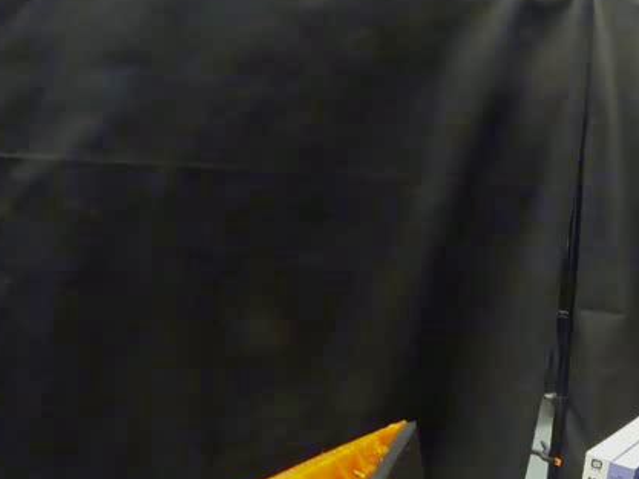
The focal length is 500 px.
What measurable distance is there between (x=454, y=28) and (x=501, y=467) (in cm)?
71.6

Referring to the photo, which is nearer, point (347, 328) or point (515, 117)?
point (347, 328)

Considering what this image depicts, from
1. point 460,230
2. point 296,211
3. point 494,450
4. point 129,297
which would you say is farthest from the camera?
point 494,450

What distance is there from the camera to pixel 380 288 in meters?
0.53

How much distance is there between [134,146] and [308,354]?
27.9 cm

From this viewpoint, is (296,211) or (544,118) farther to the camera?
(544,118)

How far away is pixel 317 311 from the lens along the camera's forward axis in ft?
1.63

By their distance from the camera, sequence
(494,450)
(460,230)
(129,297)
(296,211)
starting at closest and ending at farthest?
(129,297) < (296,211) < (460,230) < (494,450)

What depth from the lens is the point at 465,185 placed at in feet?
1.83

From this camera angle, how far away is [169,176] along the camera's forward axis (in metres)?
0.41

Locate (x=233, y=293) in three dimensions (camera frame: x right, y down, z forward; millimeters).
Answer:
(-83, 55, 455)

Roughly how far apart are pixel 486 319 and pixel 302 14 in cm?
47.2

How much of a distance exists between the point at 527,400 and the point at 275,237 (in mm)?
461

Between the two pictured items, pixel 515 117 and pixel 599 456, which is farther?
pixel 515 117

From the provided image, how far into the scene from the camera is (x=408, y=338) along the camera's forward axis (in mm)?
552

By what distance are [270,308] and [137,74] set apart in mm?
266

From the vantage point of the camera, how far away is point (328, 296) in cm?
49.9

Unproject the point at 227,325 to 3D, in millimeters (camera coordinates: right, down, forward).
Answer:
(-92, 88, 455)

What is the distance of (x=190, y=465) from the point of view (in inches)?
17.40

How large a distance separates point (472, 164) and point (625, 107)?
12.30 inches

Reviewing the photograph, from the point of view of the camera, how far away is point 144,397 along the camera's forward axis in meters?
0.42

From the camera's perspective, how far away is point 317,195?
0.48 meters

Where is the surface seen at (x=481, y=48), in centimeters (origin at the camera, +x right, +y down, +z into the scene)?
(18.4, -27.1, 54.1)
